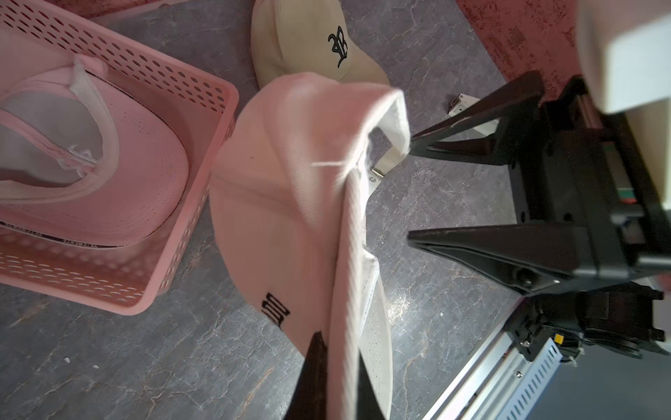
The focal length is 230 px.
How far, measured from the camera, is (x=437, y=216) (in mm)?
425

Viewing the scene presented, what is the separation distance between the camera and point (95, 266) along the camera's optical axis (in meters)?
0.284

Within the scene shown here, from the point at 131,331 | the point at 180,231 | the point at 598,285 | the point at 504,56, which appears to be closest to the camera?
the point at 598,285

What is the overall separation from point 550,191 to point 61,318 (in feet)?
1.536

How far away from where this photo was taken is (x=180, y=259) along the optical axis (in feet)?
1.004

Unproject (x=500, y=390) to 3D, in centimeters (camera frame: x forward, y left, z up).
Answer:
(39.0, -27.9, -28.2)

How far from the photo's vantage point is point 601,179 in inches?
4.24

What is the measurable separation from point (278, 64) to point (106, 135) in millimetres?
237

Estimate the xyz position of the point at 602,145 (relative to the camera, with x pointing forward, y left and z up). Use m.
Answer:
(0.114, -0.130, 0.029)

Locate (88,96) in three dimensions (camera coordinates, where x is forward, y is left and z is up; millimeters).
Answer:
(276, 286, 123)

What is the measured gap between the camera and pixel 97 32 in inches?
10.30

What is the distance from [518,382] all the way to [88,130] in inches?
28.78

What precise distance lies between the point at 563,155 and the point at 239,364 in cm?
36.9

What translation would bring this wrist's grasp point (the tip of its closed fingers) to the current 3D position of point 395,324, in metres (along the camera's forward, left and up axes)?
(0.272, -0.097, -0.119)

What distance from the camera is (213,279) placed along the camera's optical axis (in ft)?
1.033

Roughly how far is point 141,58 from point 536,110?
0.393 m

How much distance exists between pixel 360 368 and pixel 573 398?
615mm

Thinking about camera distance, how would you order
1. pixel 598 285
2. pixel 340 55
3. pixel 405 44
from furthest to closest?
1. pixel 405 44
2. pixel 340 55
3. pixel 598 285

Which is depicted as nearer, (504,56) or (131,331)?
(131,331)

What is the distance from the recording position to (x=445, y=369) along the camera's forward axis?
0.374 m

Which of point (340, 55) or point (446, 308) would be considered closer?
point (340, 55)

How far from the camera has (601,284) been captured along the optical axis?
0.100 meters

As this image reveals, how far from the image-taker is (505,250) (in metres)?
0.115

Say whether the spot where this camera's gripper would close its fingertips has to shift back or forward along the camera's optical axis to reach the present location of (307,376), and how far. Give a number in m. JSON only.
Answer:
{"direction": "back", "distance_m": 0.026}

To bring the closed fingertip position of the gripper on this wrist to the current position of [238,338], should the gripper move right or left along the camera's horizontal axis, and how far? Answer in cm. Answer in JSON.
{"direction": "left", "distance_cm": 12.4}

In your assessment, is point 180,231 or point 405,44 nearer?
point 180,231

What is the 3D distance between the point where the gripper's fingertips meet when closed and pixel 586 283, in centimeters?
11.2
